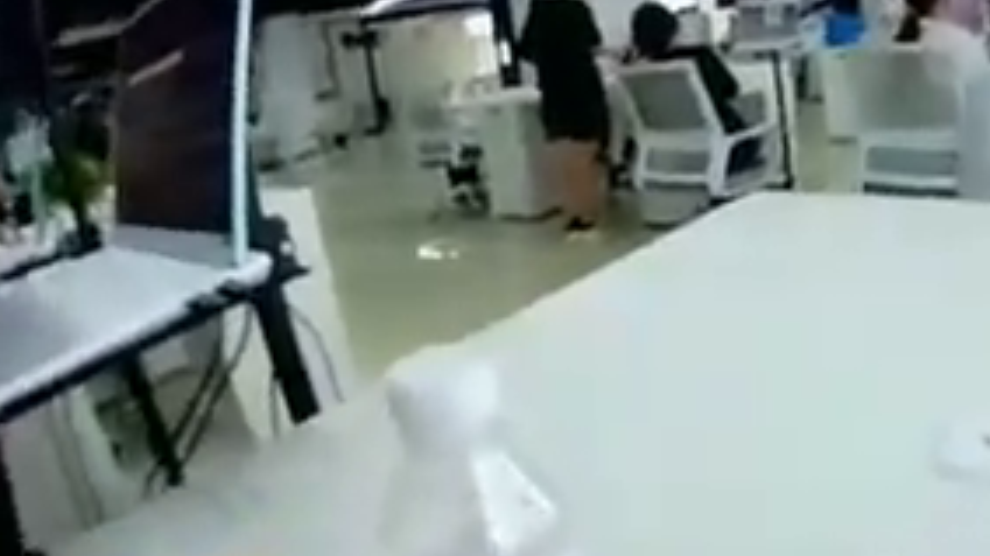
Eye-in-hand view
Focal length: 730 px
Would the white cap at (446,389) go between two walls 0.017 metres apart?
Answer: nope
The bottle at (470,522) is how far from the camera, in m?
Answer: 0.203 metres, roughly.
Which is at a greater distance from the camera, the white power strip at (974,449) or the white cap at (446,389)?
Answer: The white power strip is the farther one.
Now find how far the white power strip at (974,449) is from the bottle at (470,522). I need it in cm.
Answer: Around 33.5 centimetres, point to point.
